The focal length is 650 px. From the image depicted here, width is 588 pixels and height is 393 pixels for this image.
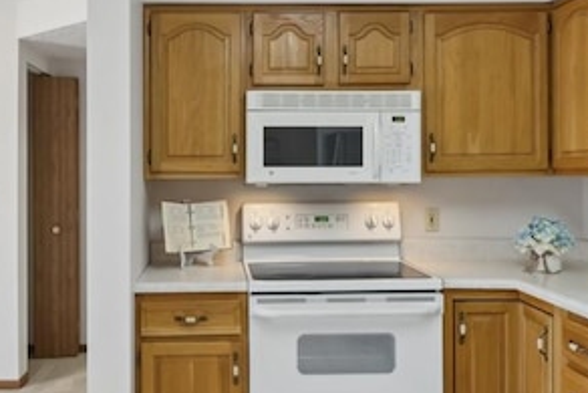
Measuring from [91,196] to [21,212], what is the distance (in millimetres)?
1858

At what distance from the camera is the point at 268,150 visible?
114 inches

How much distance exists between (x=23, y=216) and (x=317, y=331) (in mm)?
2336

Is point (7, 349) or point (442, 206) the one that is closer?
point (442, 206)

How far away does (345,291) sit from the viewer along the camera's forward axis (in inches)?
101

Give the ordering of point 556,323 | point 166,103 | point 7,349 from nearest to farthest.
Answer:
point 556,323, point 166,103, point 7,349

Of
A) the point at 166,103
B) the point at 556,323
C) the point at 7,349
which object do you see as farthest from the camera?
the point at 7,349

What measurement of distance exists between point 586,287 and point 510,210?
0.89 meters

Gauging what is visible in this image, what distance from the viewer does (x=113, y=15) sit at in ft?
7.86

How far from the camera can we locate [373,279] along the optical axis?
2631mm

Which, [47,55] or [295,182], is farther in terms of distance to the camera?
[47,55]

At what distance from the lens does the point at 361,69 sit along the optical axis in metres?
2.95

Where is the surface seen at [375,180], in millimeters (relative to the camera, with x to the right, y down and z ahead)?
(362, -77, 2931)

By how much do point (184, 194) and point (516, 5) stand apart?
180 centimetres

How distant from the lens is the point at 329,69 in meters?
2.93

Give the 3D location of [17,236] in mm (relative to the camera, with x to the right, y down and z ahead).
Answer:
(-1732, 248, 3981)

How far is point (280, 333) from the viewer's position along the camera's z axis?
8.47 feet

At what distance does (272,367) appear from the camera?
8.49ft

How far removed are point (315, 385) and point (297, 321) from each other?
0.26 m

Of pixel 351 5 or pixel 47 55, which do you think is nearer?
pixel 351 5

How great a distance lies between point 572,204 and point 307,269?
1.42m

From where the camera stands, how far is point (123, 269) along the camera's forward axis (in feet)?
7.94

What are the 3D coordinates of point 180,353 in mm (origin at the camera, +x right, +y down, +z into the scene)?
(-458, 623, 2603)
